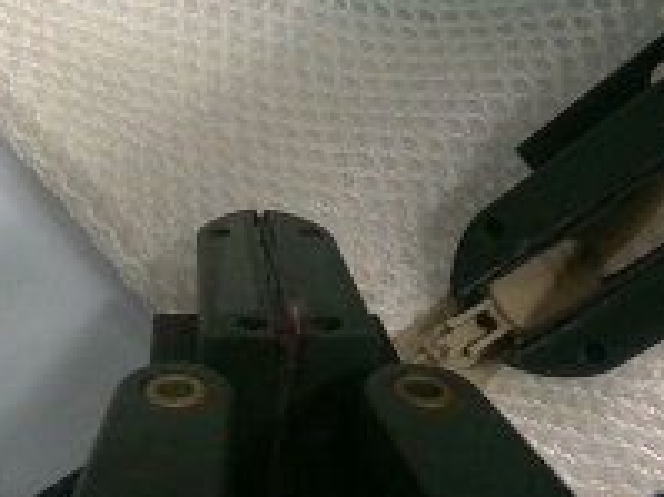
Prompt: How far from the camera would you say the spot at (248,425) is? In centimetres, please.
Response: 7.6

Prompt: How far from the camera would you say the spot at (311,451) is? In centimetres, please.
Response: 7.8

Prompt: How far from the camera would you say the spot at (575,115) is? In centimetres, please.
Response: 11.3

